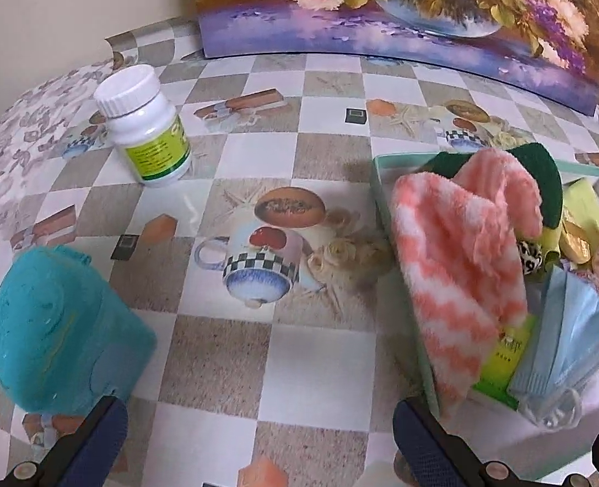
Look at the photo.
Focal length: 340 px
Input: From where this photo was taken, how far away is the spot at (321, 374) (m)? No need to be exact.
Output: 0.19 m
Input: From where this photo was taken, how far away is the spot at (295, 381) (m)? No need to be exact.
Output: 0.19 m
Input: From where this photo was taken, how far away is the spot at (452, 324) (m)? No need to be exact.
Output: 0.15 m
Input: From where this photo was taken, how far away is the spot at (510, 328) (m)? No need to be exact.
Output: 0.17 m
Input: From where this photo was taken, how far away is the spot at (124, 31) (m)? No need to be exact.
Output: 0.41 m
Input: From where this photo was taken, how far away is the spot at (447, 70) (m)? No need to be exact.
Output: 0.38 m
